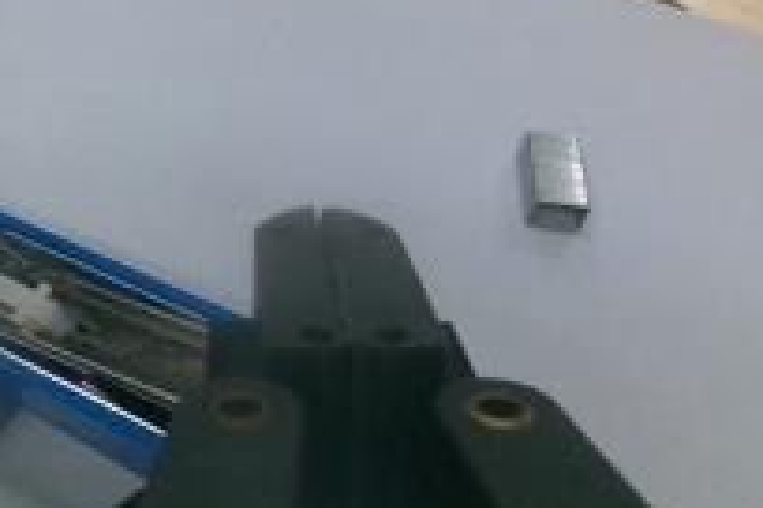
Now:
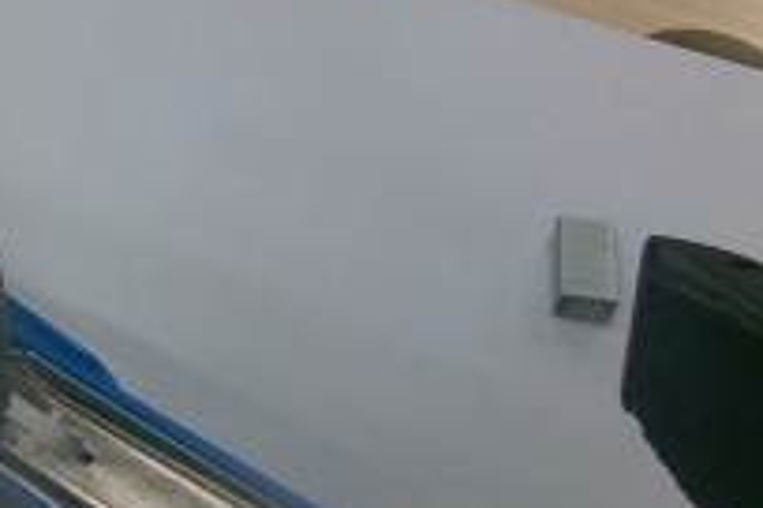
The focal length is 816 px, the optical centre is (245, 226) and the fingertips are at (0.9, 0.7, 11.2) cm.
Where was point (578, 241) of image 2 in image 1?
[546, 153]
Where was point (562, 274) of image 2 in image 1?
[536, 183]
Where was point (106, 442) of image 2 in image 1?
[105, 313]
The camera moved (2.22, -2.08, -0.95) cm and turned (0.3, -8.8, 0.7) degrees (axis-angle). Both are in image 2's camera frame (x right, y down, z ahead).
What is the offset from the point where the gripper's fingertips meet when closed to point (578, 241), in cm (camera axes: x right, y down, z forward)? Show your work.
Match in image 1: (546, 153)
Lens distortion: small
With the camera's turn undone = (546, 153) rotated by (-0.3, 8.8, -0.7) degrees = (697, 147)
Parallax in x = 697 - 578 = 119 px
Pixels from centre = 697 - 245 = 452 px
Depth = (focal length * move right - pixels from centre * move ahead) / parallax = (816 * 2.22 - 452 * (-0.95)) / 119 = (1811.52 - (-429.4)) / 119 = 2240.92 / 119 = 18.8 cm
Right of the camera = (x - centre x) * depth / focal length = (578 - 245) * 18.8 / 816 = 7.7 cm
Down from the camera = (y - centre y) * depth / focal length = (241 - 226) * 18.8 / 816 = 0.3 cm
From the fingertips = (right, down, depth) - fingertips = (7.7, 0.3, 18.8) - (0.9, 0.7, 11.2) = (6.8, -0.4, 7.6) cm
Would the fingertips close on that exact spot? no
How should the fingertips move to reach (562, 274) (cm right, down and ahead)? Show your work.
Match in image 1: (536, 183)
Lens distortion: small
With the camera's turn undone = (536, 183) rotated by (-0.3, 8.8, -0.7) degrees = (686, 180)
Parallax in x = 686 - 562 = 124 px
Pixels from centre = 686 - 245 = 441 px
Depth = (focal length * move right - pixels from centre * move ahead) / parallax = (816 * 2.22 - 441 * (-0.95)) / 124 = (1811.52 - (-418.95)) / 124 = 2230.47 / 124 = 18.0 cm
Right of the camera = (x - centre x) * depth / focal length = (562 - 245) * 18.0 / 816 = 7.0 cm
Down from the camera = (y - centre y) * depth / focal length = (274 - 226) * 18.0 / 816 = 1.1 cm
From the fingertips = (right, down, depth) - fingertips = (7.0, 1.1, 18.0) - (0.9, 0.7, 11.2) = (6.1, 0.4, 6.8) cm
Would the fingertips close on that exact spot? no
